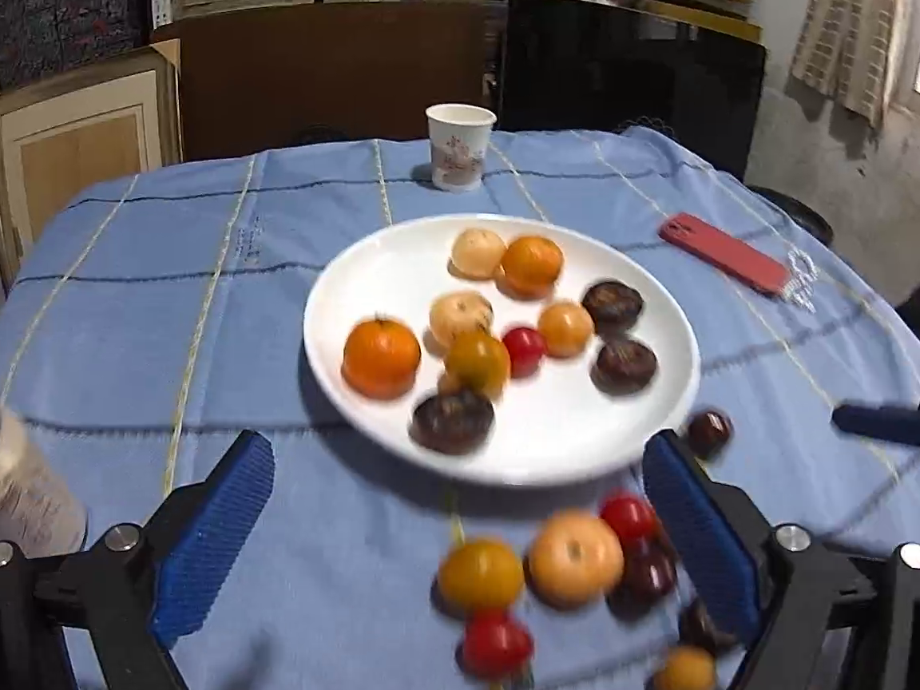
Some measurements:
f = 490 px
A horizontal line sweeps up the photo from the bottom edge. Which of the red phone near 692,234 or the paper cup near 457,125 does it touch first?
the red phone
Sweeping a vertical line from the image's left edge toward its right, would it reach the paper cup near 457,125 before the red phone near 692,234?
yes
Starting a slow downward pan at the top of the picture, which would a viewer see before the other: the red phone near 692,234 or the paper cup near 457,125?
the paper cup
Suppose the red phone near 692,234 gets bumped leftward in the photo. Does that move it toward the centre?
yes
